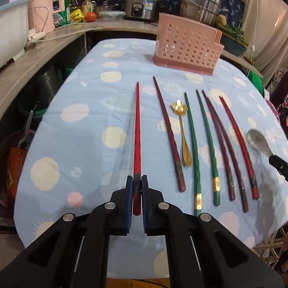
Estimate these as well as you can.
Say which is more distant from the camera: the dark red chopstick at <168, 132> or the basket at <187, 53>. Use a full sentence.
Between the dark red chopstick at <168, 132> and the basket at <187, 53>, the greater distance from the camera belongs to the basket.

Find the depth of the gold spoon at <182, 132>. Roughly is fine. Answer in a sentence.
The distance between the camera and the gold spoon at <182, 132> comes out to 8 inches.

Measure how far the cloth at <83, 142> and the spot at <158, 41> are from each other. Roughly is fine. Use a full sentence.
The straight-line distance between the cloth at <83, 142> and the spot at <158, 41> is 12 inches.

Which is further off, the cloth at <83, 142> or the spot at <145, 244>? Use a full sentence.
Measured from the camera, the farther of the cloth at <83, 142> and the spot at <145, 244> is the cloth at <83, 142>.

